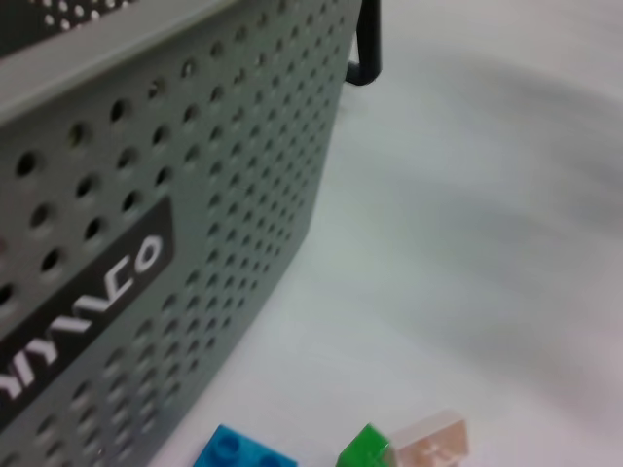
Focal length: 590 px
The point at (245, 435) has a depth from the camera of 21.8 cm.
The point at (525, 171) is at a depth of 36.6 cm.
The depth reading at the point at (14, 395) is 11.2 cm.
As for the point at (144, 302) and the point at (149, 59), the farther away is the point at (144, 302).
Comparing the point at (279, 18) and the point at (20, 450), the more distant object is the point at (279, 18).
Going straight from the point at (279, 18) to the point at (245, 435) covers 14.6 cm.
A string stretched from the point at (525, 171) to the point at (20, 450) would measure 32.2 cm.
